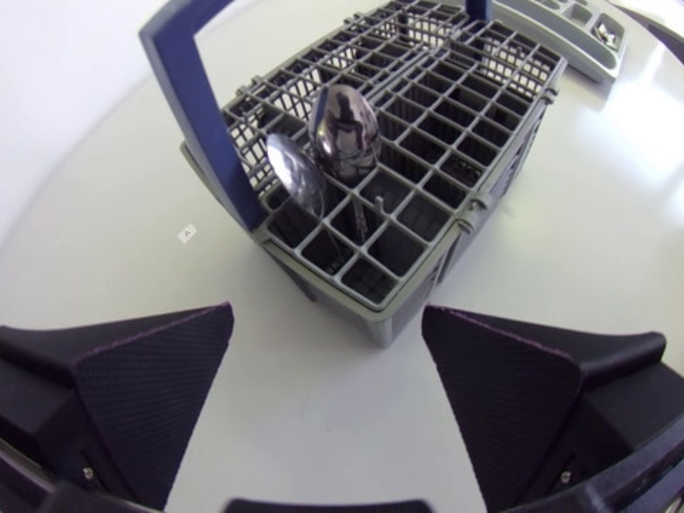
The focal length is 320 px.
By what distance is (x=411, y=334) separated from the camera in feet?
0.716

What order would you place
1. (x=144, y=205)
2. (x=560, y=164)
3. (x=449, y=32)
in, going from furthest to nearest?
(x=144, y=205), (x=560, y=164), (x=449, y=32)

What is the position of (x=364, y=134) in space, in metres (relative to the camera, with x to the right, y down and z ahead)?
(0.009, -0.046, 0.115)

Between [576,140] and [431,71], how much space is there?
0.741 feet

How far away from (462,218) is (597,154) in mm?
276

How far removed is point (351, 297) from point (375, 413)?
0.129 metres

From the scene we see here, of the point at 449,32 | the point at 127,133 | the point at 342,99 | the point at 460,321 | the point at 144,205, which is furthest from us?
the point at 127,133

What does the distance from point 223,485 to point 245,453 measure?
36mm

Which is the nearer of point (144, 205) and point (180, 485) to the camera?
point (180, 485)

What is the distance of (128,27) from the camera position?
357mm

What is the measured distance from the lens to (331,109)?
0.111m

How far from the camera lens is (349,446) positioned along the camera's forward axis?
0.193 metres

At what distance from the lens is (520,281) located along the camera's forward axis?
0.219 m

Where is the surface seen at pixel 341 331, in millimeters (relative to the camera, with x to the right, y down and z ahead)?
(0, 53, 226)

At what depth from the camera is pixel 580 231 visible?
8.80 inches

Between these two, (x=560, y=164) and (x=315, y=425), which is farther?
(x=560, y=164)

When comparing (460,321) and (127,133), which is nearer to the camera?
(460,321)

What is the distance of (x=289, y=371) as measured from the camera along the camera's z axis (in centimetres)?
22.0

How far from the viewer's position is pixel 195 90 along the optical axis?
0.074m

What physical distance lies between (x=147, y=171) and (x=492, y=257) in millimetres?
378

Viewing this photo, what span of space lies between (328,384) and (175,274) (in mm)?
166

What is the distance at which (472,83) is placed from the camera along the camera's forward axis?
15.0cm

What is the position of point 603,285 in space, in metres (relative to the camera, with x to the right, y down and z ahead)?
(0.217, 0.029, 0.203)
